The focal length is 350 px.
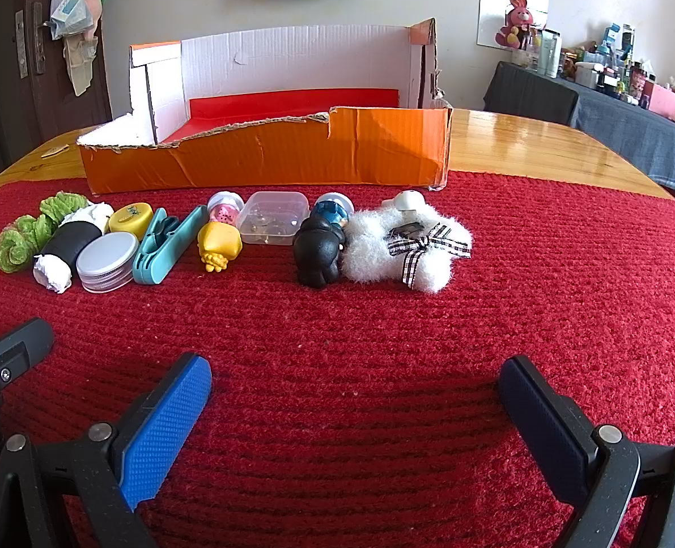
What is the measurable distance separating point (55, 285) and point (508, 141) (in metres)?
0.421

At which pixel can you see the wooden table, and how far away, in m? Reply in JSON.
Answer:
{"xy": [525, 134], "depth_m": 0.367}

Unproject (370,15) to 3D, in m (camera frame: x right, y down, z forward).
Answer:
(0.115, -0.977, 1.061)

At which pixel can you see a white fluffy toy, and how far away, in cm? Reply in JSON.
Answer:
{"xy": [406, 249], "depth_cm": 14.3}

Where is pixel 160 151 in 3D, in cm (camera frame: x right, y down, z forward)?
(-11.3, -7.6, 19.2)

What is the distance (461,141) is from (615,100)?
2.714 feet

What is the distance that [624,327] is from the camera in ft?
0.395

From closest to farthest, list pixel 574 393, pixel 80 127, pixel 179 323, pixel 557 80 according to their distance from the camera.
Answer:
pixel 574 393
pixel 179 323
pixel 557 80
pixel 80 127

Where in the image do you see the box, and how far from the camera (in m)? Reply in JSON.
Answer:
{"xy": [266, 151], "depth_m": 0.198}

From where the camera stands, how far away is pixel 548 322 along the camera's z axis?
12.7cm

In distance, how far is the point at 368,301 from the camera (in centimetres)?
14.0

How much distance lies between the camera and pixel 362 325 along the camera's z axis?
0.131 m

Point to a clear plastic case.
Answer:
(272, 225)

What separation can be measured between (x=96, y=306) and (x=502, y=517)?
17.8 cm

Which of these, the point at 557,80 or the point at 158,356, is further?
the point at 557,80

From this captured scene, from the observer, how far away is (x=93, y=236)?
0.165 metres

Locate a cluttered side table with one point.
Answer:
(640, 122)

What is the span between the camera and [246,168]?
211 millimetres

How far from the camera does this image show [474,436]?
0.093 meters

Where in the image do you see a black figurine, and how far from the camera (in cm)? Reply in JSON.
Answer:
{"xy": [322, 251], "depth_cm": 14.0}

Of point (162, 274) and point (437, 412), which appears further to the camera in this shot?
point (162, 274)

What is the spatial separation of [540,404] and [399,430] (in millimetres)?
42

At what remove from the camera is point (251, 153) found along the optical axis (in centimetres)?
19.8
